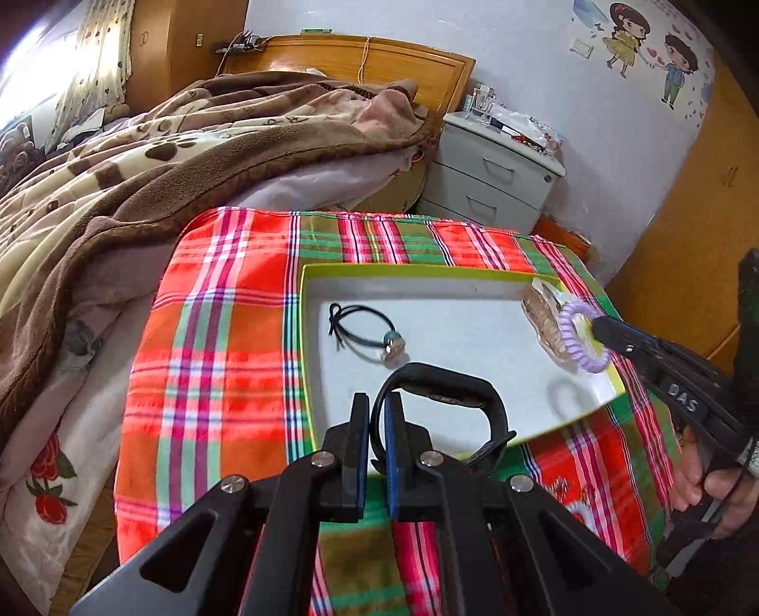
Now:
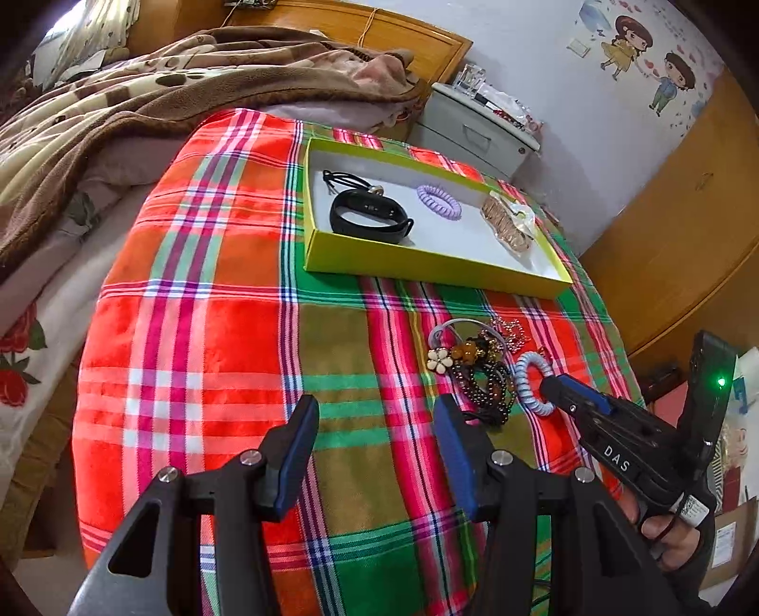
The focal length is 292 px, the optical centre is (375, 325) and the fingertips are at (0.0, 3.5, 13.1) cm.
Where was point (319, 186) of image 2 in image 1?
[326, 339]
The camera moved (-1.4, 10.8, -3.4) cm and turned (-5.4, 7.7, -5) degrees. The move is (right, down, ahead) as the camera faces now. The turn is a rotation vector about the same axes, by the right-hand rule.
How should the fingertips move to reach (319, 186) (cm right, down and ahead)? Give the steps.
Same point in image 1: (326, 339)
Lens distortion: too large to triangulate
Depth by eye ~ 23.9 cm
Right of the camera ~ -5.0 cm
Down from the camera ~ -12.6 cm
Offset = (right, down, depth) - fingertips = (-5.0, -12.6, 23.9) - (0.0, 3.5, 13.1) = (-5.0, -16.1, 10.8) cm
Between the fingers? no
